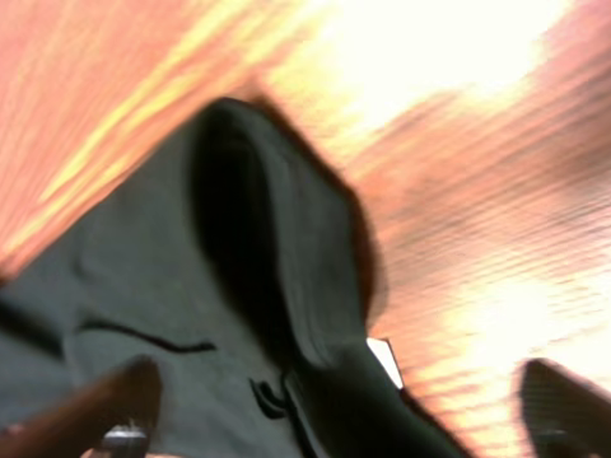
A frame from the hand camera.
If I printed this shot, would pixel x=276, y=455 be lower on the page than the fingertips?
Yes.

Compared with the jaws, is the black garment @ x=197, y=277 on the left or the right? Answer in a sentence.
The black garment @ x=197, y=277 is positioned to the gripper's left.

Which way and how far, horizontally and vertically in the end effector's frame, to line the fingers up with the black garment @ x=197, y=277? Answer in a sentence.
The alignment correction needed for the black garment @ x=197, y=277 in the gripper frame is 6.9 cm left and 3.4 cm down.

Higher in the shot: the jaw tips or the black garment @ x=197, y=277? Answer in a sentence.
The black garment @ x=197, y=277 is higher in the shot.

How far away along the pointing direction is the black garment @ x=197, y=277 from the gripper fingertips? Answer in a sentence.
The fingertips would come level with the black garment @ x=197, y=277 after a forward move of 9.8 cm.

